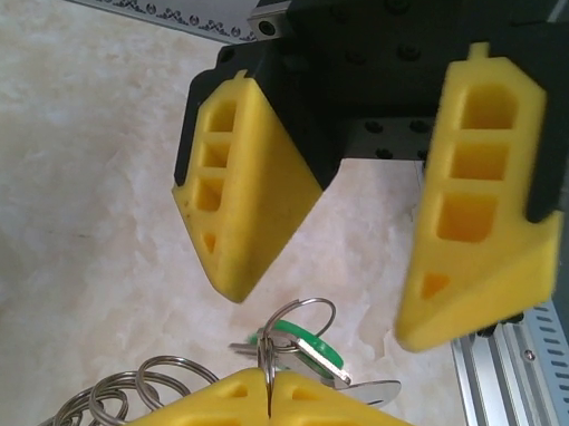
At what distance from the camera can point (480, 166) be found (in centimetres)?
9.4

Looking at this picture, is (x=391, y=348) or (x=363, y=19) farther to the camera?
(x=391, y=348)

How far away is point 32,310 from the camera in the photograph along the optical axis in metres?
0.296

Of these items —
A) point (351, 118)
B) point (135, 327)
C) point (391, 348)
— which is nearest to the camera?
point (351, 118)

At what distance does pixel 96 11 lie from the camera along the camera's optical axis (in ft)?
1.690

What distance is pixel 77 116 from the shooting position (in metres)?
0.413

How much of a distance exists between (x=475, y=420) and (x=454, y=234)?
0.316 meters

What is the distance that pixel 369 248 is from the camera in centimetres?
41.9

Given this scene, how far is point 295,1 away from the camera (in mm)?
131

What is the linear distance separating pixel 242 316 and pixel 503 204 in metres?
0.278

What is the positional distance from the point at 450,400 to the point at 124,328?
0.855 feet

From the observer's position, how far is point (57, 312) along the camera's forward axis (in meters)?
0.300

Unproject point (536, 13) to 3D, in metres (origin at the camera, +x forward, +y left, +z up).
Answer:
(0.090, -0.050, 0.039)

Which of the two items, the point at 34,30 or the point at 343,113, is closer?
the point at 343,113

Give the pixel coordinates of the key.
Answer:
[310,349]

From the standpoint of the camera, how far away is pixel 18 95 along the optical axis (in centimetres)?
40.7

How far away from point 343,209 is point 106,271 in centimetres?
22.8

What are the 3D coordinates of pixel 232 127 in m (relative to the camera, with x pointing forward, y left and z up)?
(0.137, 0.016, 0.026)
